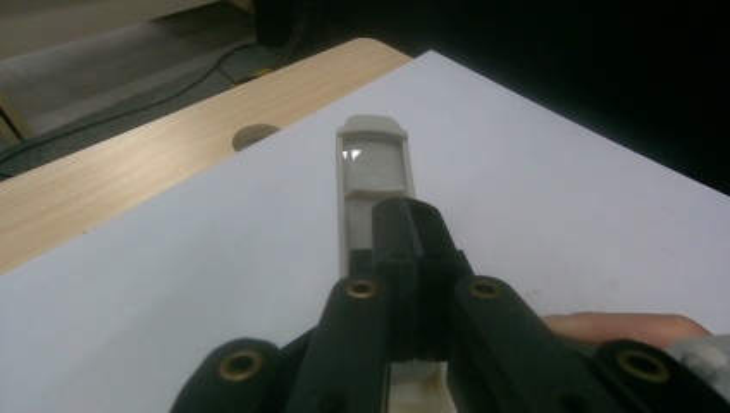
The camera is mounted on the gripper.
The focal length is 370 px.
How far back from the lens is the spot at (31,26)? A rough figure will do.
105 centimetres.

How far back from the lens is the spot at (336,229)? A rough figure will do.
26 centimetres.

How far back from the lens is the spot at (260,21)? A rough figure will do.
149 centimetres.

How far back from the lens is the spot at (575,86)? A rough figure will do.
57 centimetres.

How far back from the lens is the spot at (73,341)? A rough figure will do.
19 centimetres.

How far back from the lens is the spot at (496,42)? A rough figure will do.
60 centimetres.

